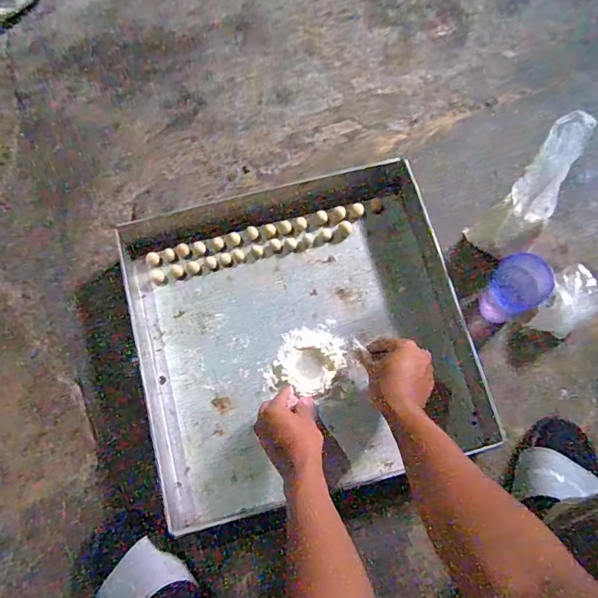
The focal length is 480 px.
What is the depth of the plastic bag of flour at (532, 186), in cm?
66.7
